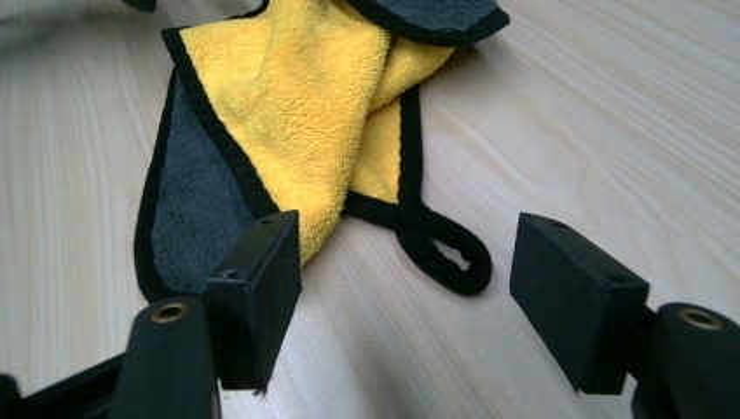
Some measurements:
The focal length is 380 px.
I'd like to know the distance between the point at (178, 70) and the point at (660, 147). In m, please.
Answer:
0.243m
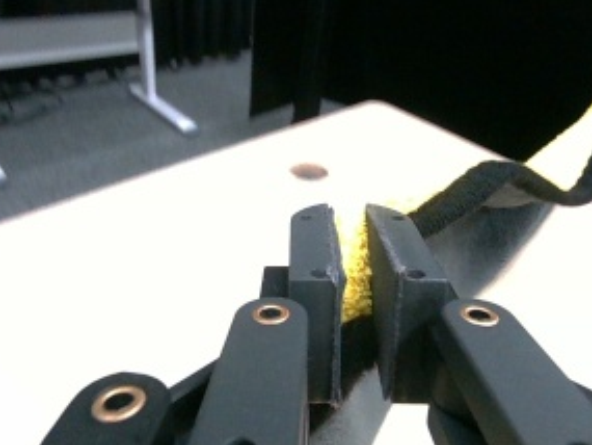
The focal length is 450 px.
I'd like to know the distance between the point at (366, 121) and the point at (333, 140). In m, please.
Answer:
0.088m
